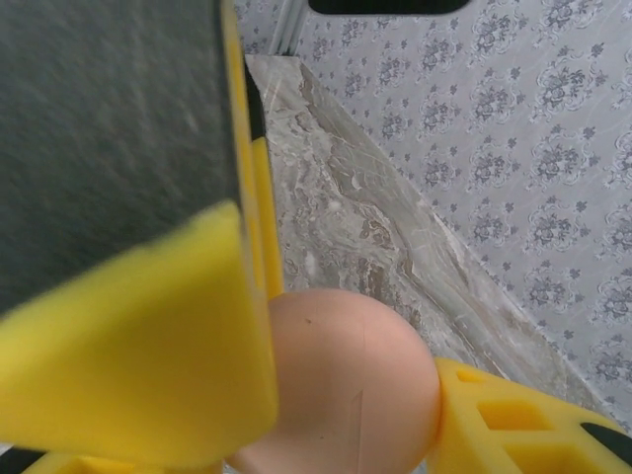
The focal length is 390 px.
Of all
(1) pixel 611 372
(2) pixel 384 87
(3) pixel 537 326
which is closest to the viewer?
(1) pixel 611 372

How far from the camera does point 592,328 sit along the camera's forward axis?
47.9 cm

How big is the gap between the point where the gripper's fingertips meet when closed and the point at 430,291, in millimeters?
417

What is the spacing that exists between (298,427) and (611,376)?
544 millimetres

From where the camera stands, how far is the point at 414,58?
1.931 feet

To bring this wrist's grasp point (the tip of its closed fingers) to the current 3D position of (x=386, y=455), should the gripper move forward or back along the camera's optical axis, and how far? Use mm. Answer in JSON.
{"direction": "back", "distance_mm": 20}

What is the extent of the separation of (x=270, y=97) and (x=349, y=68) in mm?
165

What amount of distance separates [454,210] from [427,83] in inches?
7.80

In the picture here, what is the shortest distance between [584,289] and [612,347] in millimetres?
75

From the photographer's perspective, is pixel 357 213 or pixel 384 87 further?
pixel 384 87

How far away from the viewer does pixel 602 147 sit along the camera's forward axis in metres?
0.432

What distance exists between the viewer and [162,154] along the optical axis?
0.042m

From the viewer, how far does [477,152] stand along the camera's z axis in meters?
0.547

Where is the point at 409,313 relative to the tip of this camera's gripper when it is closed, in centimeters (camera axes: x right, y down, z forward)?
(10.6, 5.4, 35.6)

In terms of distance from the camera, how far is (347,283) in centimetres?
44.4

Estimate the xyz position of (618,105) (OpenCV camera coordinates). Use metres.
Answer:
(0.325, -0.142, 0.413)

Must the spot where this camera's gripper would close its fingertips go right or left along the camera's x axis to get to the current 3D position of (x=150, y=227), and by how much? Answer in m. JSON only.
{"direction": "left", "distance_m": 0.019}

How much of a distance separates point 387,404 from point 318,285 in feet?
1.168

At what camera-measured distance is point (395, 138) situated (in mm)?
651

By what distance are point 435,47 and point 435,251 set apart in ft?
0.971

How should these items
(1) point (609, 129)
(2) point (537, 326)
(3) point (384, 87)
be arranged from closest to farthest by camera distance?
(1) point (609, 129)
(2) point (537, 326)
(3) point (384, 87)

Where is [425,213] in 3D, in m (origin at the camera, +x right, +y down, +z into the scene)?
(0.163, -0.035, 0.587)

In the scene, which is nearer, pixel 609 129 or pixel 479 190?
pixel 609 129

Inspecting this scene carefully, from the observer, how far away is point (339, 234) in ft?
1.608

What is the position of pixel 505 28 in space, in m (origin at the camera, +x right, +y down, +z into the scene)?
(0.236, -0.263, 0.481)

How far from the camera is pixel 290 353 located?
0.074 meters

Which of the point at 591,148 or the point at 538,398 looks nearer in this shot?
the point at 538,398
